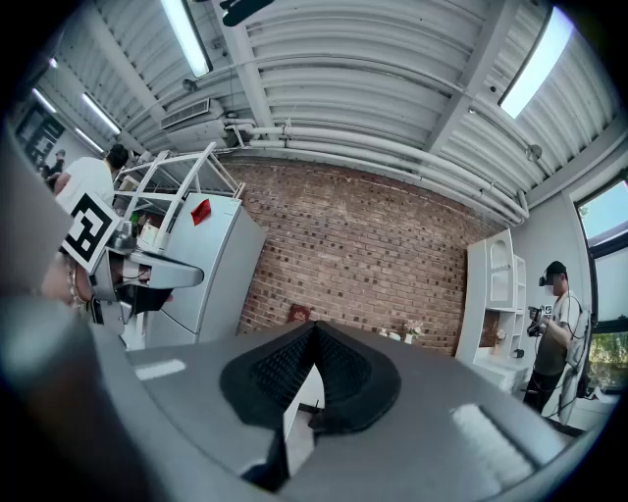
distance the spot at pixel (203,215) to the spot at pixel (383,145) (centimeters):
156
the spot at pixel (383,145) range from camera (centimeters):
113
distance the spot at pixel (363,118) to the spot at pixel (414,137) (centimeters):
60
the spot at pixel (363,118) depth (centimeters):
124
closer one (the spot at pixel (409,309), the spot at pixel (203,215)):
spot at pixel (203,215)
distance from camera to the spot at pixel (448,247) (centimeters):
125
